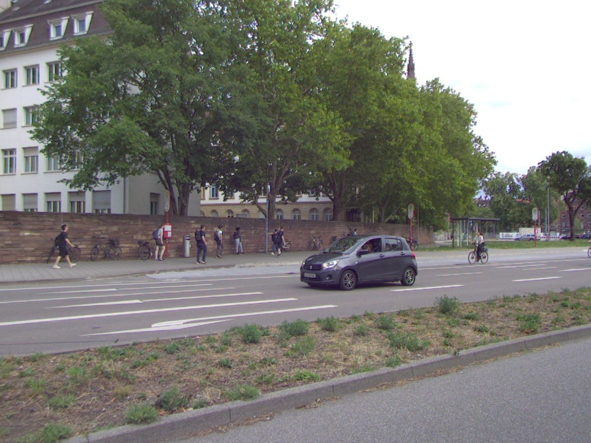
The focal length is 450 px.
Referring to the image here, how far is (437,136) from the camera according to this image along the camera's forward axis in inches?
1470

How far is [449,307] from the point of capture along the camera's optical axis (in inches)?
302

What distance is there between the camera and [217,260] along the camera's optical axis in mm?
21151

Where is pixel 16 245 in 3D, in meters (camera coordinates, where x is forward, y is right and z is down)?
(18.91, -12.31, 1.00)

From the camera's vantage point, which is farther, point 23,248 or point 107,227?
point 107,227

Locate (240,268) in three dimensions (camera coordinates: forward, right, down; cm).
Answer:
(1950, -245, 197)

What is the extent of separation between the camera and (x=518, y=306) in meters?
8.01

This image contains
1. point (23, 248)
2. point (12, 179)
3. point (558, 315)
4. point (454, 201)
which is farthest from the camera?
point (454, 201)

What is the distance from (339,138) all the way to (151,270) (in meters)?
13.3

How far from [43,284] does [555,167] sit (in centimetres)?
6057

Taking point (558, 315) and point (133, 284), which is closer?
point (558, 315)

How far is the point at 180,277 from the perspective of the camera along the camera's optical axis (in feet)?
49.8

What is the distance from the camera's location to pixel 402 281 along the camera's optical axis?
1363cm

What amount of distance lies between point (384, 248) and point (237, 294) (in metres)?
5.14

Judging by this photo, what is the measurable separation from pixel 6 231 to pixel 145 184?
47.8ft

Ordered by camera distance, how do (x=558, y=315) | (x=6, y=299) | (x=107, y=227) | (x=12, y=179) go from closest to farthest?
(x=558, y=315) → (x=6, y=299) → (x=107, y=227) → (x=12, y=179)

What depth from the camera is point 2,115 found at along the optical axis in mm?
34335

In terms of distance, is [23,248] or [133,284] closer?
[133,284]

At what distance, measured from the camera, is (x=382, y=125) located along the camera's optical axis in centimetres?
2709

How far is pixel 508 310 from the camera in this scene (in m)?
7.69

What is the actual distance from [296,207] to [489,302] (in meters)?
63.4

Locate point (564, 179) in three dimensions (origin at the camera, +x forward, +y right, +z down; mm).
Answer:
(56948, 32189, -4838)

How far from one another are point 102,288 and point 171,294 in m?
2.42
